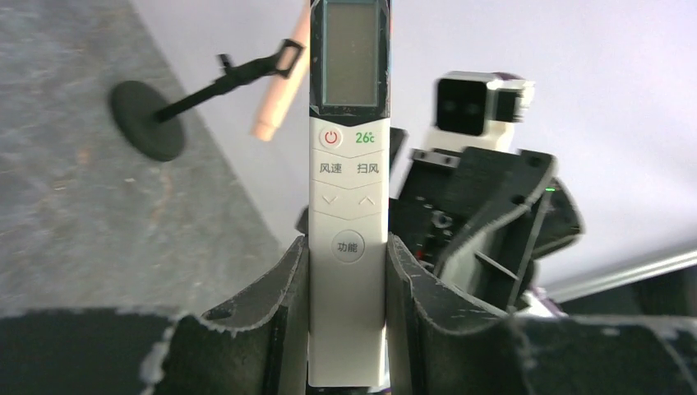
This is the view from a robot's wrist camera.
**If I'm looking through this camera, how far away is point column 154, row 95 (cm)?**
50.0

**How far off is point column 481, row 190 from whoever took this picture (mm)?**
233

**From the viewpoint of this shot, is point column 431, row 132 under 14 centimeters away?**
No.

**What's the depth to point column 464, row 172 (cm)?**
24.3

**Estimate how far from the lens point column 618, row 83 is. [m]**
0.626

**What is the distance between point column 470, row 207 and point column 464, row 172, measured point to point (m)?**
0.027

